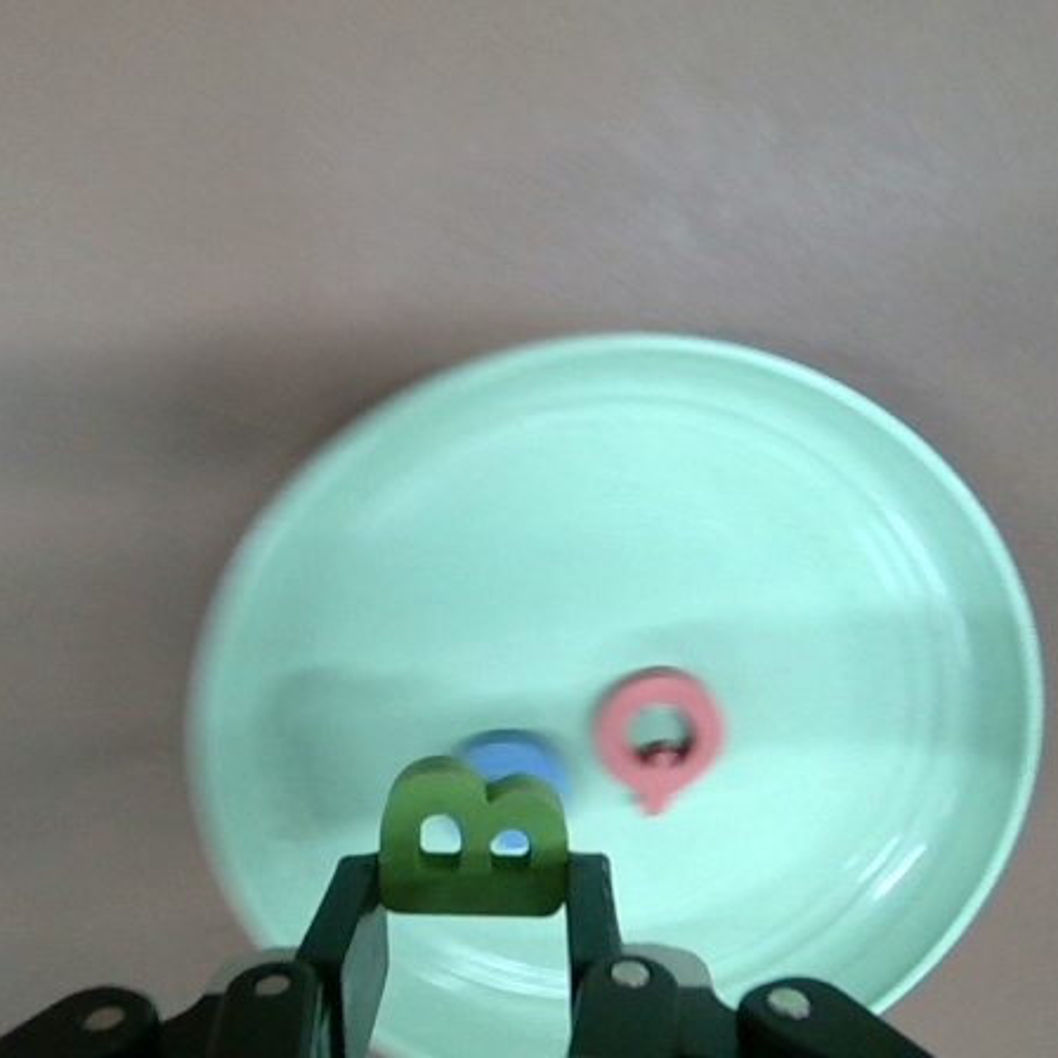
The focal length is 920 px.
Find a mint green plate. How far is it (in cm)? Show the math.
Position in the image: (577, 513)
Endpoints: (213, 610), (1039, 706)
Apparent span = sqrt((1039 - 213)**2 + (706 - 610)**2) = 832 px
True span ~ 19.1 cm
Distance = focal length * true span / apparent span = 920 * 19.1 / 832 = 21.1 cm
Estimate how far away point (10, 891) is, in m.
0.251
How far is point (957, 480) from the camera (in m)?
0.199
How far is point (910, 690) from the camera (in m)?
0.233
